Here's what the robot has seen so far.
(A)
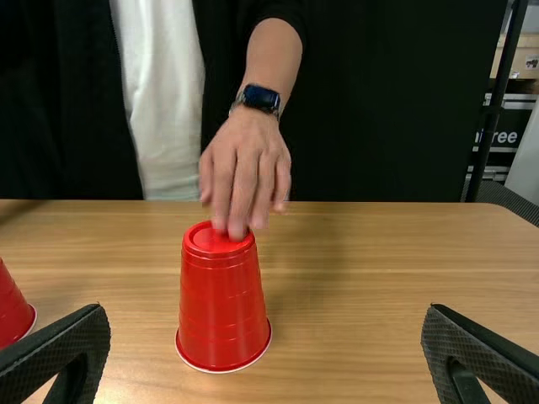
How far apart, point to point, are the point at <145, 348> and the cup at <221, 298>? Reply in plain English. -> Around 11.0 cm.
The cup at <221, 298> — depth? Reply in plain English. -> That's 27.0 cm.
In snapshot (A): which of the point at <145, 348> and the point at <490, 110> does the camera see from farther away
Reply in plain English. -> It's the point at <490, 110>.
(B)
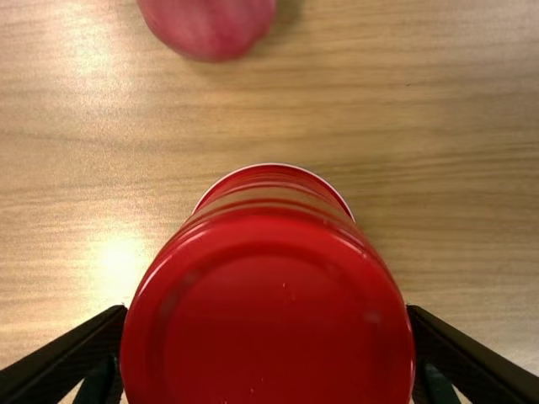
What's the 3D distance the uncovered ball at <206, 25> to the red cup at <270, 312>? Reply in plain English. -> Somewhere around 12.2 cm.
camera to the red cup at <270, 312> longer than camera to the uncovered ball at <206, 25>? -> No
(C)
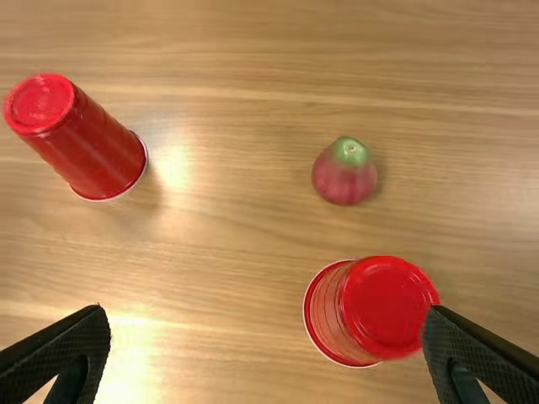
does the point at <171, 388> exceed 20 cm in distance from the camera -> Yes
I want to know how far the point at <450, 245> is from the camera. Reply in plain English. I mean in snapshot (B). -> The depth is 17.9 cm.
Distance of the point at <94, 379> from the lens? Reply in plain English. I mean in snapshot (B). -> The camera is 8.5 cm from the point at <94, 379>.
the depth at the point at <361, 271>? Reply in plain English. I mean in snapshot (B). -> 7.0 cm or so.
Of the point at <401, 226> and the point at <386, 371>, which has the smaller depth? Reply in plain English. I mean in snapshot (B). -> The point at <386, 371> is the nearer one.
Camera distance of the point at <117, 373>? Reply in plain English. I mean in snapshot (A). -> 28.8 cm or so.
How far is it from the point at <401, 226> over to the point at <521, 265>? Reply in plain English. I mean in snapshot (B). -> 7.0 cm
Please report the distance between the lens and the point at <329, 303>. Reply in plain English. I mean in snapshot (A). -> 37.4 cm, roughly.
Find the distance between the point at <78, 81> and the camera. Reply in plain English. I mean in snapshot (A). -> The depth is 59.5 cm.
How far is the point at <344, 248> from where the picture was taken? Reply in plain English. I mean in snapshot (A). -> Roughly 48.6 cm from the viewpoint.
